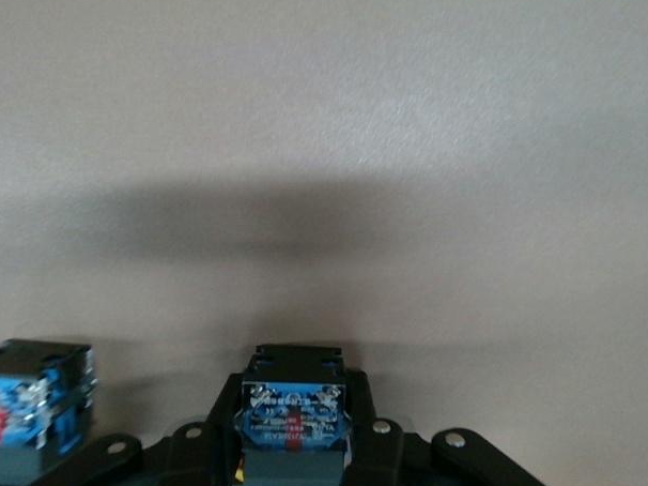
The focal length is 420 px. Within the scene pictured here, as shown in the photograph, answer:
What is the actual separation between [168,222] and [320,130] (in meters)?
0.065

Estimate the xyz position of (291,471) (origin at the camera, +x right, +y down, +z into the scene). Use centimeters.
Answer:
(-1.0, 7.3, 13.1)

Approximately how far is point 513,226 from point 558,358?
5.5 cm

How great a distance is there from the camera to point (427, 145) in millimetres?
145

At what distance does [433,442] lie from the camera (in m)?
0.108

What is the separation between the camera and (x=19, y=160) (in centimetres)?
14.9

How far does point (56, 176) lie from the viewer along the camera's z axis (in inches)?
5.89

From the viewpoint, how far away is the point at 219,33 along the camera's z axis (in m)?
0.140

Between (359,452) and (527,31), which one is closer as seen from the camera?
(359,452)

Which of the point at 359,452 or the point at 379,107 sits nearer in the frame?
the point at 359,452

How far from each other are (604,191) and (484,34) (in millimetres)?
70

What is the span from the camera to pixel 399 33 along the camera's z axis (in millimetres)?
139

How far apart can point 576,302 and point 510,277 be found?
0.089ft

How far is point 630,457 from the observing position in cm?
16.3

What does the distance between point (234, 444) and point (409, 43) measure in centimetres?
14.4

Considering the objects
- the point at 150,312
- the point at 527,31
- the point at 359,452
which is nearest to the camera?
the point at 359,452

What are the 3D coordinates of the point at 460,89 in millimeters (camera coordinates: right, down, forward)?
(47, -53, 141)

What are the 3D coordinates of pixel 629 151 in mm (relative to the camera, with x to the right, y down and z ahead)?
(107, -32, 144)

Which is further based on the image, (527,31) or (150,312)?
(150,312)

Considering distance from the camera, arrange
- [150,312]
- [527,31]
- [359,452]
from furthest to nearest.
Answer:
[150,312]
[527,31]
[359,452]

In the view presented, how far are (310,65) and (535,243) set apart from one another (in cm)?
10.2

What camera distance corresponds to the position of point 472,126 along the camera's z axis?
14.3cm

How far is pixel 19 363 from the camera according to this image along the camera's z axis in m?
0.147
